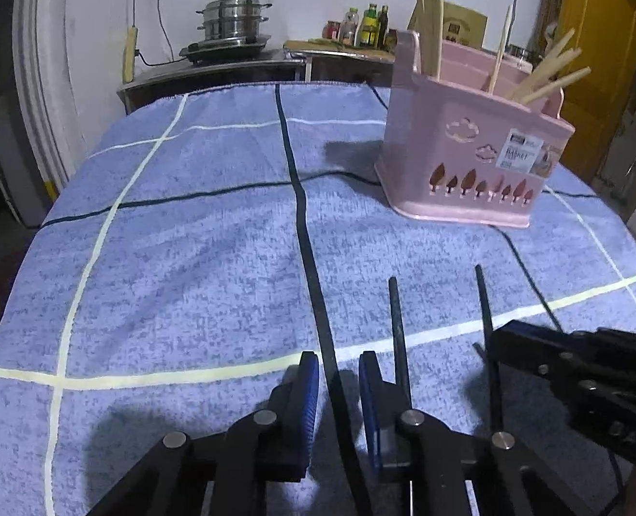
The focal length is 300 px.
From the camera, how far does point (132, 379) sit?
122mm

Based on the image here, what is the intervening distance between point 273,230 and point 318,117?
9.46 inches

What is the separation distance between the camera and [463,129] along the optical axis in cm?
17.3

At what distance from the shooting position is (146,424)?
107 mm

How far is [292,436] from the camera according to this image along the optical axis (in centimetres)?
7.0

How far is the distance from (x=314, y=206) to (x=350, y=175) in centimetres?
6.1

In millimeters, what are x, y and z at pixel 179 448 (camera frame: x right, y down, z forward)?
(-38, 49, 61)

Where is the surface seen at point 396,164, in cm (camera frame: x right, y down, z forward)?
(6.2, -7.7, 22.6)

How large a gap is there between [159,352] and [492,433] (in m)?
0.176

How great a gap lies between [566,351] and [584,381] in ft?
0.087

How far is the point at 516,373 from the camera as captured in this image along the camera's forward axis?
13.3 cm

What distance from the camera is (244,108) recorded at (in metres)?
0.383

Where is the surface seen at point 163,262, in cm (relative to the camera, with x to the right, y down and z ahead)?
(-10.1, 0.1, 17.5)

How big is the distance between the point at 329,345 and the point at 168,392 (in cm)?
8.5

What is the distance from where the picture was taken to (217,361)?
0.134 m

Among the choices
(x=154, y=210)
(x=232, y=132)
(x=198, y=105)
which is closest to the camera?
(x=154, y=210)

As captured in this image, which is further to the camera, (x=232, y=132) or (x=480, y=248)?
(x=232, y=132)

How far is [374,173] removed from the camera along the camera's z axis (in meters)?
0.265

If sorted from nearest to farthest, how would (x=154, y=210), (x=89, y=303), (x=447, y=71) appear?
(x=89, y=303), (x=447, y=71), (x=154, y=210)

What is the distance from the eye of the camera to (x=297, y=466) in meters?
0.062

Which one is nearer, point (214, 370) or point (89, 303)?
point (214, 370)

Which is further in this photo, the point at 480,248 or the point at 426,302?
the point at 480,248

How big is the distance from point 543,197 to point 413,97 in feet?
0.770
